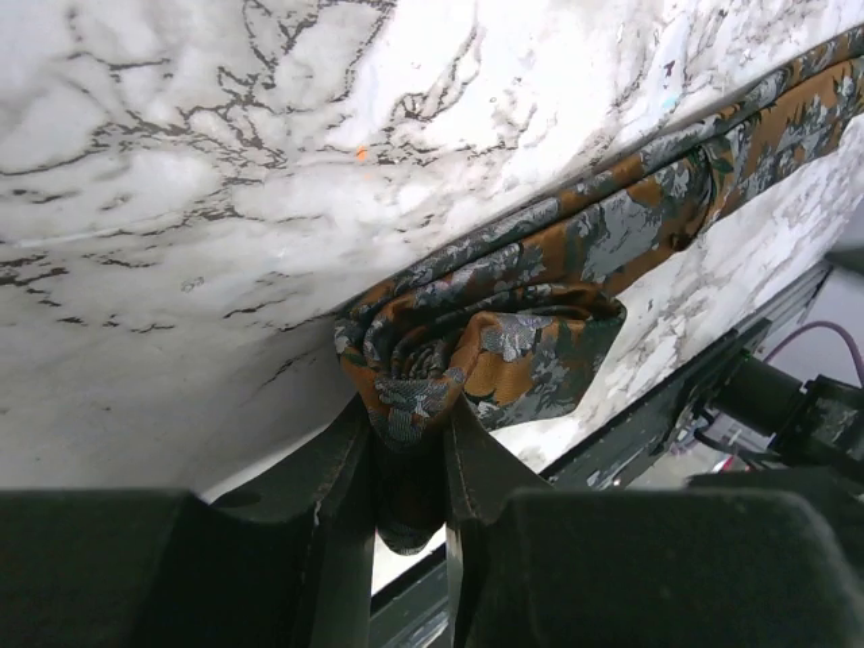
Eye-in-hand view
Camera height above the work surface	0.091 m.
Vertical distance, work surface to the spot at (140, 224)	0.000 m.
